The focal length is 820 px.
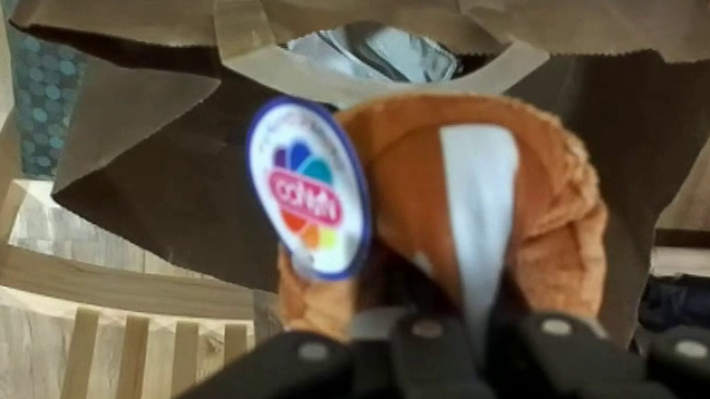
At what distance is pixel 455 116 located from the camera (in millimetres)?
157

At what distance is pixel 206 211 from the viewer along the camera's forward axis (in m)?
0.407

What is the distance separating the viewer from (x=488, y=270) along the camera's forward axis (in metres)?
0.145

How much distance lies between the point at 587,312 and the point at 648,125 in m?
0.272

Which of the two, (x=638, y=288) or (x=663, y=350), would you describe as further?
(x=638, y=288)

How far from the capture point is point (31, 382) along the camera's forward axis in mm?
1490

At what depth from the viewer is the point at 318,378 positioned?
11.4 centimetres

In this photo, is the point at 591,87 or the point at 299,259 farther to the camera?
the point at 591,87

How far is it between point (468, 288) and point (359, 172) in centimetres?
2.8

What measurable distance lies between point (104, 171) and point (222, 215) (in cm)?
7.0

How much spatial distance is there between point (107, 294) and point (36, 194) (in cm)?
14.0

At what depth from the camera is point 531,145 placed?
15.6cm

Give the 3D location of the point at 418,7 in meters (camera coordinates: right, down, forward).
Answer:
(0.025, -0.079, 0.339)

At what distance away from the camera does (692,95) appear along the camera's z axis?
0.369 m

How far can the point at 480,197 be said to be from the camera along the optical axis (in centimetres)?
14.8

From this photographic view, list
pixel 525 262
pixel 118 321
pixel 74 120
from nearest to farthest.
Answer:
pixel 525 262, pixel 74 120, pixel 118 321

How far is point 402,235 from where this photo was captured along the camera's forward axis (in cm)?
14.9

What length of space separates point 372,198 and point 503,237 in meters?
0.025

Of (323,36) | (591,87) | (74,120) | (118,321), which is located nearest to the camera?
(323,36)

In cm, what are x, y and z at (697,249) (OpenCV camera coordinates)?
(57.2, 8.4, 141.4)

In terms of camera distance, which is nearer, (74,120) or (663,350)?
(663,350)

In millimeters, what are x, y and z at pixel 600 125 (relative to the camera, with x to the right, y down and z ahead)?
(129, -39, 445)

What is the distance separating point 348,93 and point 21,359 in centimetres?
138.3
